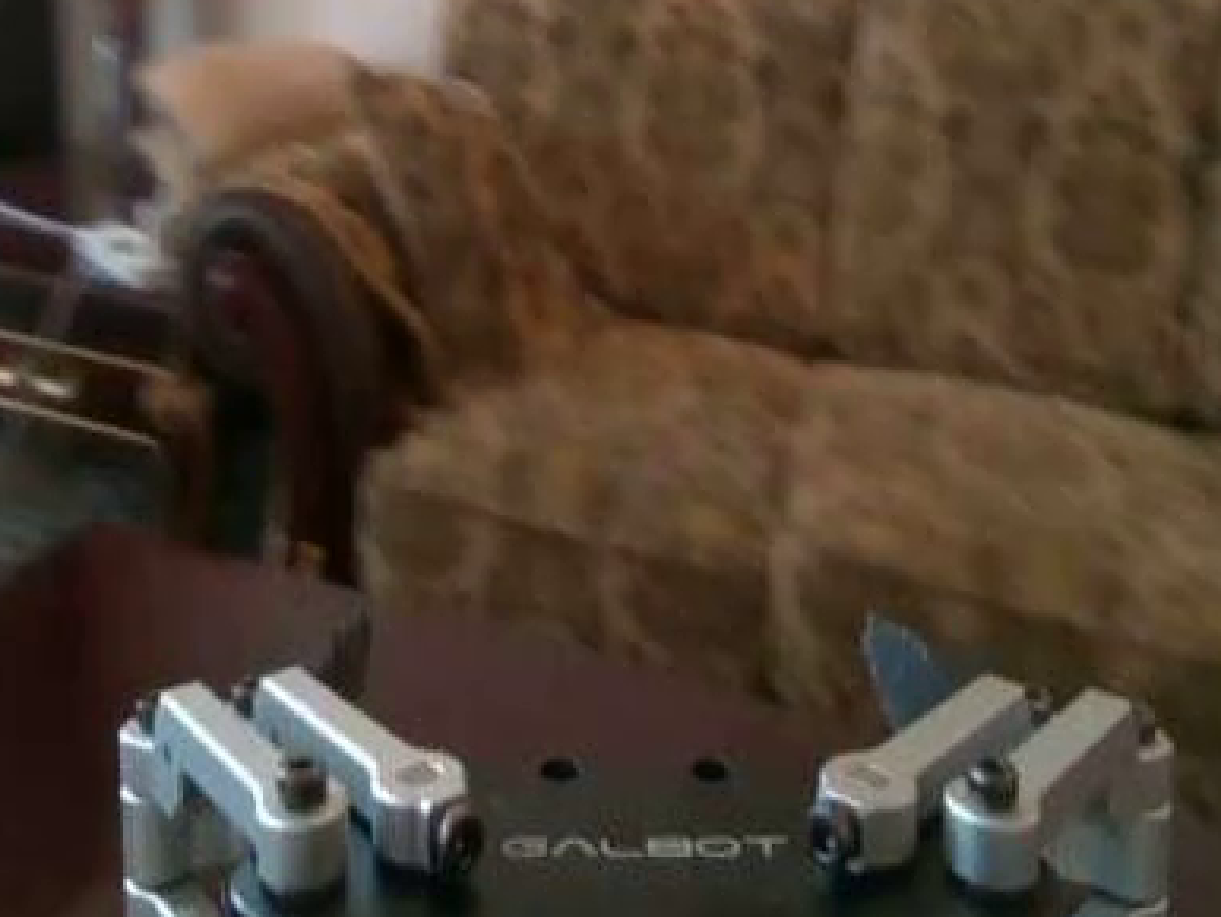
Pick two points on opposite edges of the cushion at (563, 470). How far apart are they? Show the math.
Actual size ≈ 48.0 cm
Edges: (412, 433), (774, 523)
Size in pixels = √((774 − 412)² + (523 − 433)²) = 373 px
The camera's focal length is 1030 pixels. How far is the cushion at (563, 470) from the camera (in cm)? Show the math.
Depth = focal length × actual size / size in pixels = 1030 × 48.0 / 373 = 132.5 cm
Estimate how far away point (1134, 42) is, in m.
1.57
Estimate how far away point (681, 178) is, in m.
1.77
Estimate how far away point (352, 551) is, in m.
1.42
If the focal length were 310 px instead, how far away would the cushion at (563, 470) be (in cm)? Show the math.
Depth = focal length × actual size / size in pixels = 310 × 48.0 / 373 = 39.9 cm
